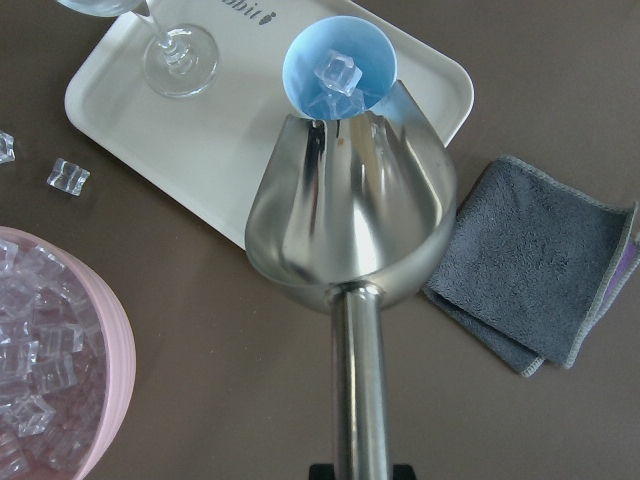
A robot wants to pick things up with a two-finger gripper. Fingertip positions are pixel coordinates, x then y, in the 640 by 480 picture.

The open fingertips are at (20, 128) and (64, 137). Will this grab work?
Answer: No

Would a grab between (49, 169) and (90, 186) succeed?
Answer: Yes

